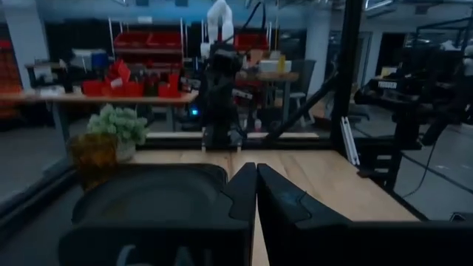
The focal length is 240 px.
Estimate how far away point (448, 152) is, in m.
2.95
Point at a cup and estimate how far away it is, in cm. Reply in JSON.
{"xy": [91, 147], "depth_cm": 47.7}
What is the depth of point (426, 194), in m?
2.06
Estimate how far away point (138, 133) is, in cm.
62.7
